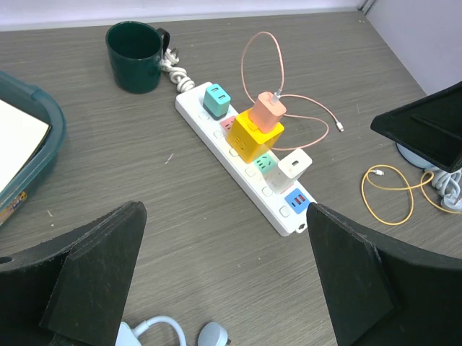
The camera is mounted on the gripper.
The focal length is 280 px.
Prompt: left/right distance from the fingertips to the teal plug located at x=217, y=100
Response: It comes to 16 mm left.

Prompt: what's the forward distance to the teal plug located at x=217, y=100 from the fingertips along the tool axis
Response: I'd say 294 mm.

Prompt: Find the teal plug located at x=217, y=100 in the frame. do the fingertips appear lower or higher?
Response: The fingertips are lower in the frame.

